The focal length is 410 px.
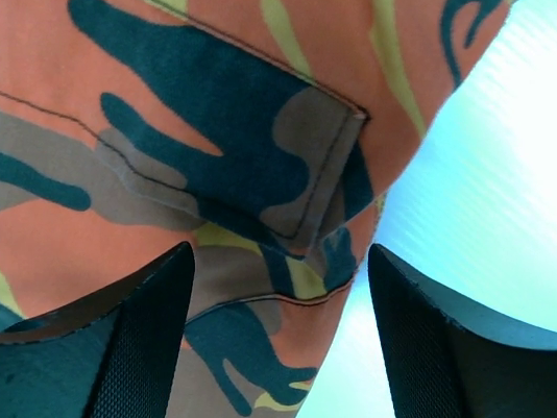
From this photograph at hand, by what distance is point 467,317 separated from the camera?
8.3 centimetres

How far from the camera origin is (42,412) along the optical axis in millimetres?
62

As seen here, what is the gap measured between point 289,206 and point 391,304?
0.050 meters

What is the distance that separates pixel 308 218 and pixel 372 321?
92mm

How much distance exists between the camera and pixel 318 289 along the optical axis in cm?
16.8

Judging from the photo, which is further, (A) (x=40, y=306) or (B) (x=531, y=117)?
(A) (x=40, y=306)

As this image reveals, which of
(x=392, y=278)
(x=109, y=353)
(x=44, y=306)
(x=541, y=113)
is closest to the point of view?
(x=109, y=353)

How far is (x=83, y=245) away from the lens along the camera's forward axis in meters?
0.178

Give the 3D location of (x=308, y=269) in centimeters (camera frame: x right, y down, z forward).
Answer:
(1.2, 2.4, 16.1)

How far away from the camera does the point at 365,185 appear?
0.144 m

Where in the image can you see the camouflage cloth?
(160,111)

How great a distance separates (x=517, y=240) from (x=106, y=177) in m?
0.176

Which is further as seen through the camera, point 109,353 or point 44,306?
point 44,306

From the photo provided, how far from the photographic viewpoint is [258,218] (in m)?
0.149

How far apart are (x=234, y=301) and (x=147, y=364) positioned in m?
0.072

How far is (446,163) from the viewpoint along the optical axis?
179 mm

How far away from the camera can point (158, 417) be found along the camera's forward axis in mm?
111

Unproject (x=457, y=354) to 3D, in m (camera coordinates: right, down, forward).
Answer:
(0.032, 0.026, 0.072)
